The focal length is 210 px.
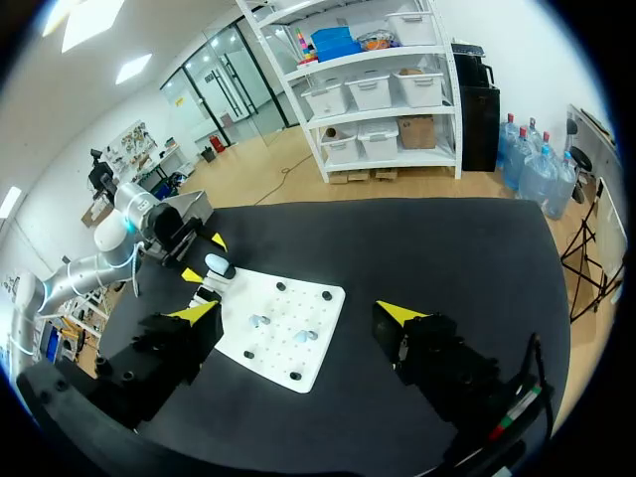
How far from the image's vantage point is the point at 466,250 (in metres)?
0.25

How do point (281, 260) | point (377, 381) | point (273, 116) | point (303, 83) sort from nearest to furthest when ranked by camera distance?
1. point (377, 381)
2. point (281, 260)
3. point (303, 83)
4. point (273, 116)

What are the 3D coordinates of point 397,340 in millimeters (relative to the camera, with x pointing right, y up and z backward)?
(38, -45, -73)

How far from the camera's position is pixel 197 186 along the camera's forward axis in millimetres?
3246

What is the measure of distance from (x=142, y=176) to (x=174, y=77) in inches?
89.42

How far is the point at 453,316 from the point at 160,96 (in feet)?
18.21

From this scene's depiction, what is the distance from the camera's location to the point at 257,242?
0.44 meters

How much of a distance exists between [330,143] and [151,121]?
4211 mm

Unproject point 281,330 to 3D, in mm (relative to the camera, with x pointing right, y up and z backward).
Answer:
(-34, -142, -278)

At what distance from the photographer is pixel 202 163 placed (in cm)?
420.7

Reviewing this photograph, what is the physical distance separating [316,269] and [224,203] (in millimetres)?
2292

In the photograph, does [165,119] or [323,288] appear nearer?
[323,288]

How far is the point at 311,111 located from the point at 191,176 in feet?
9.16

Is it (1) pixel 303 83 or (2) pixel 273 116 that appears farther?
(2) pixel 273 116

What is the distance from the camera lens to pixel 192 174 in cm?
397.9

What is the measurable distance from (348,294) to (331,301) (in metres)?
0.03

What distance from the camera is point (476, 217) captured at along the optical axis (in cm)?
26.9

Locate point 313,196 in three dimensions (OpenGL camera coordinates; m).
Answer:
(0.071, 0.303, -1.780)

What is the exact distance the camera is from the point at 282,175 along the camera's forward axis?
7.373 feet

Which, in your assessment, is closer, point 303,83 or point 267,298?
point 267,298

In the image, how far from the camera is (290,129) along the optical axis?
3295 millimetres

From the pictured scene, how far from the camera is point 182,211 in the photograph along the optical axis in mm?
709

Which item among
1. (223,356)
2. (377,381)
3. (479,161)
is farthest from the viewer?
(479,161)
